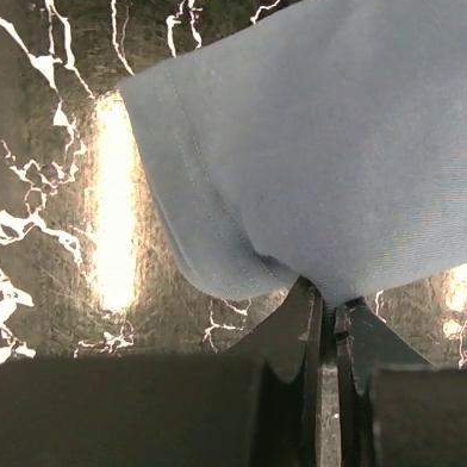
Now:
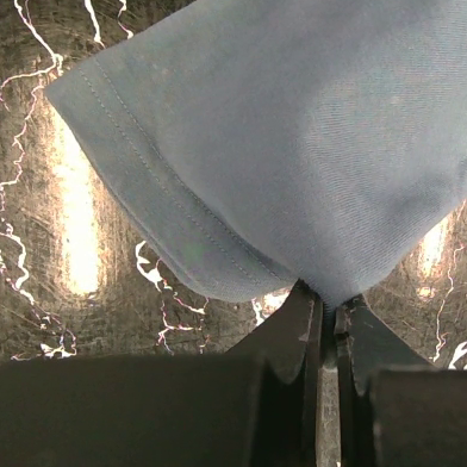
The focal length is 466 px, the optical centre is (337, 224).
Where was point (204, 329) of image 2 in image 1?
[245, 329]
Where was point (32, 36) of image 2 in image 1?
[124, 67]
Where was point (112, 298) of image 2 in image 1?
[169, 293]
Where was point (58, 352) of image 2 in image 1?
[118, 340]
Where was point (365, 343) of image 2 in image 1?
on the gripper
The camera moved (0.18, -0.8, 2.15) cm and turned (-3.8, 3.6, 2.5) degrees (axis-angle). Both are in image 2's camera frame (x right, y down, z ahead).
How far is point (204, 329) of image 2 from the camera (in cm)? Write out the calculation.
In image 1: (245, 329)
Lens distortion: small
With the camera's turn undone = (245, 329) rotated by (3.8, -3.6, -2.5) degrees = (220, 303)
Shift in y = 303 - 329 = -26 px
Pixels from centre = 303 - 224 = 79 px
Depth = (focal length × move down - pixels from centre × move ahead) / shift = (466 × (-0.8) - 79 × 2.15) / (-26) = (-372.8 - 169.85) / (-26) = -542.65 / (-26) = 20.9 cm
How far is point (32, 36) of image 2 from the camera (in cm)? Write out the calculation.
In image 1: (124, 67)
Lens distortion: too large to triangulate
Depth by eye ≈ 15.3 cm
